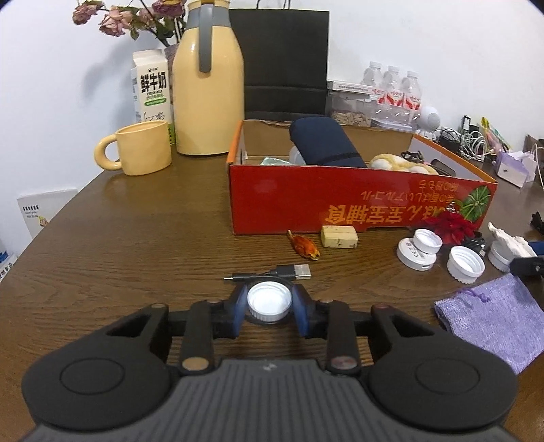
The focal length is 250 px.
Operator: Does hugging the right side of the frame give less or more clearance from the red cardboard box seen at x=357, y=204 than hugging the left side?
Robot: Less
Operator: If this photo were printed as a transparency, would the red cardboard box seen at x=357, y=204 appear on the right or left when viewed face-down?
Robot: Left
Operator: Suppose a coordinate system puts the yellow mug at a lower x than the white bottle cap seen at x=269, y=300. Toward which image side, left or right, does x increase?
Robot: Right
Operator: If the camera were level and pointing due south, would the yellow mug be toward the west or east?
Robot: East
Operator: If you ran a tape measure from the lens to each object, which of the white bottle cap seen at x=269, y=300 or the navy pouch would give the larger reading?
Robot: The navy pouch
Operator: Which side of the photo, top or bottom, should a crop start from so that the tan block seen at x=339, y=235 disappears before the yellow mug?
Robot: Bottom
